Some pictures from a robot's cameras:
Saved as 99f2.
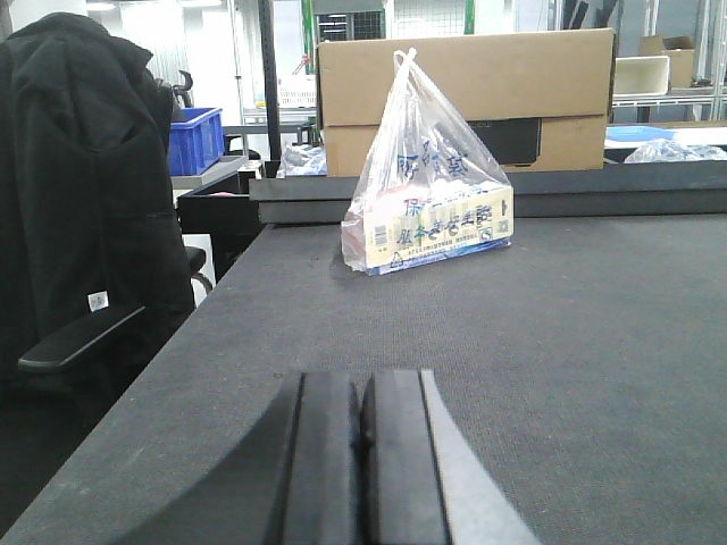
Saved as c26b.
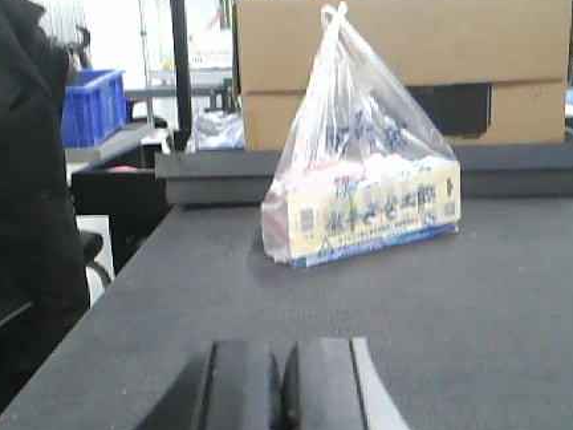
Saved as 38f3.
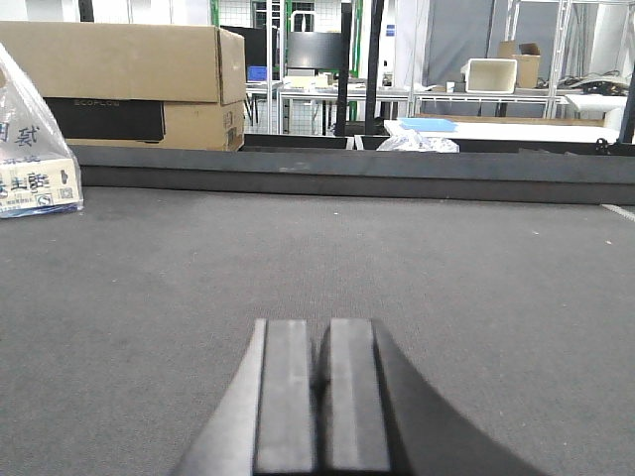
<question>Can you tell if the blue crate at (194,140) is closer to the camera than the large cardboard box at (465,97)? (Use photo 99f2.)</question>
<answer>no</answer>
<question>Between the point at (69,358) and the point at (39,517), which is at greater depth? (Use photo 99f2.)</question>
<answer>the point at (69,358)</answer>
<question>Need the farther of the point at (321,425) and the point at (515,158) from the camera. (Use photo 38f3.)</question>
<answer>the point at (515,158)</answer>
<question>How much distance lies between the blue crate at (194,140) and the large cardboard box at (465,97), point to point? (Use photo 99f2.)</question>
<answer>86.1 cm</answer>
